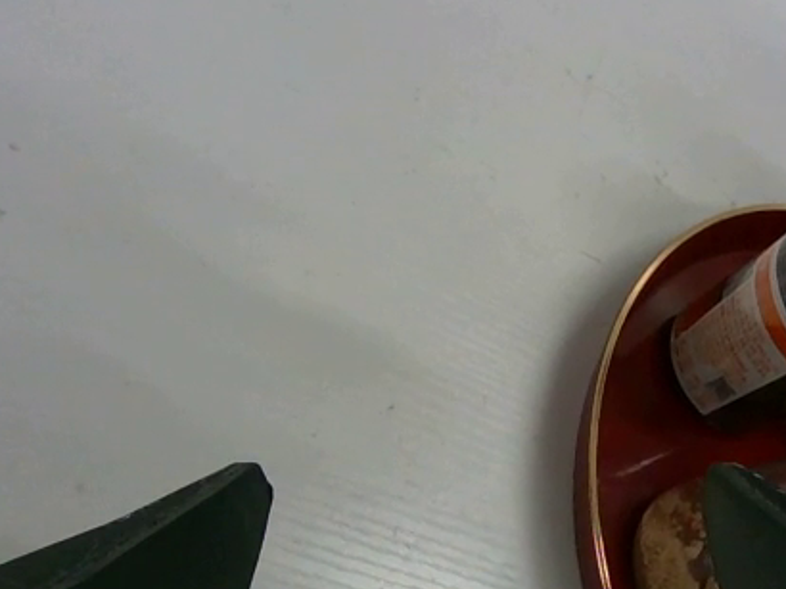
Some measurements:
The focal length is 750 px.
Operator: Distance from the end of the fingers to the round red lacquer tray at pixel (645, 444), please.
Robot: I estimate 15.1 centimetres.
